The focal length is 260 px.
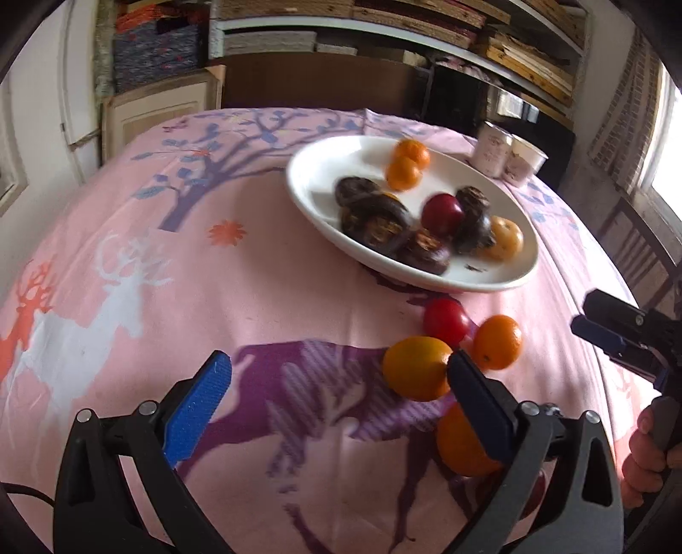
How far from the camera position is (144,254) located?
17.2cm

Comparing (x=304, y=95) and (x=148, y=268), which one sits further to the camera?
(x=304, y=95)

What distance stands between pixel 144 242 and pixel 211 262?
0.076 metres

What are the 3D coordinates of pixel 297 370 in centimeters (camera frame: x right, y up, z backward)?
(-2.2, -4.9, -13.8)

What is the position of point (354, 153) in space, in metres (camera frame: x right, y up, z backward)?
(0.021, 0.153, -0.290)

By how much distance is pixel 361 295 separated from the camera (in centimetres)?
17.6

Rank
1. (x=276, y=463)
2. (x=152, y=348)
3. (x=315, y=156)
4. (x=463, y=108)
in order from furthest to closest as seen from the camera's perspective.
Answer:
(x=463, y=108) > (x=315, y=156) > (x=152, y=348) > (x=276, y=463)

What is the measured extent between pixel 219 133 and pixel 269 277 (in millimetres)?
331

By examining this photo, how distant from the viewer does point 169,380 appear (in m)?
0.118

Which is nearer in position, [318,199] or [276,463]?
[276,463]

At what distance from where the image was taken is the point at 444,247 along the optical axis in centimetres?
17.5

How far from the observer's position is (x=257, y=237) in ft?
0.652

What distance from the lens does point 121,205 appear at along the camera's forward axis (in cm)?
20.6

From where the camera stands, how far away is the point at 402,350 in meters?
0.127

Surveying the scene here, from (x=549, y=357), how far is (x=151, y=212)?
1.261ft

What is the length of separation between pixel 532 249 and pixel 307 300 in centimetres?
20.6

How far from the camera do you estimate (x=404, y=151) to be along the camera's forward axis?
0.278m
